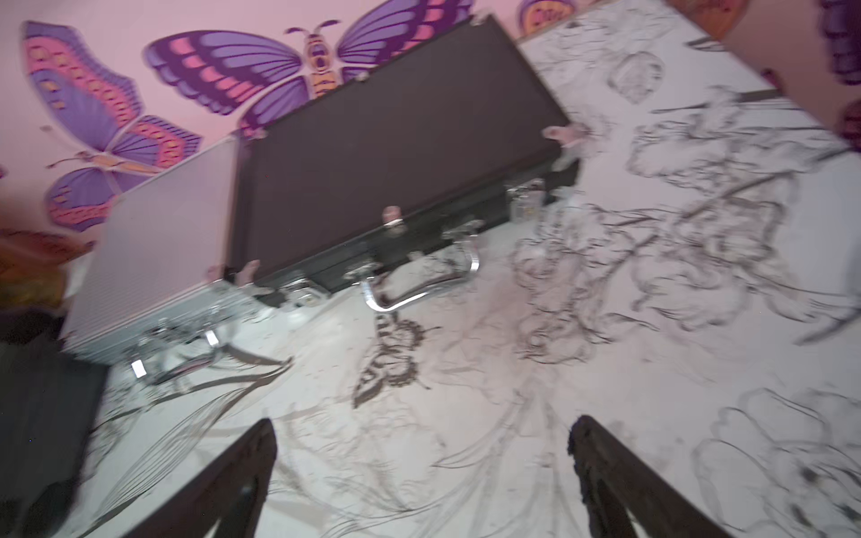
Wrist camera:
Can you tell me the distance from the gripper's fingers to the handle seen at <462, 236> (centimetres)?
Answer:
17.7 cm.
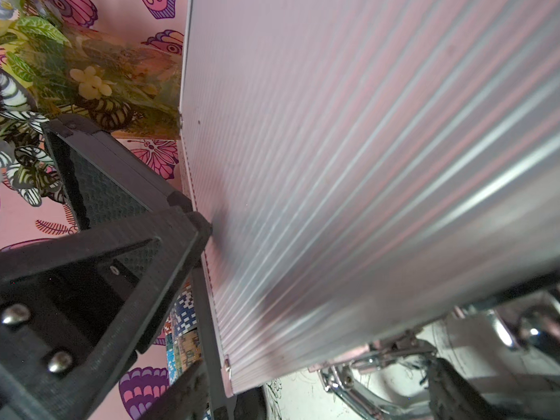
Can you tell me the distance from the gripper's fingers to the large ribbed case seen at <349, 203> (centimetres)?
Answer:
6.3 cm.
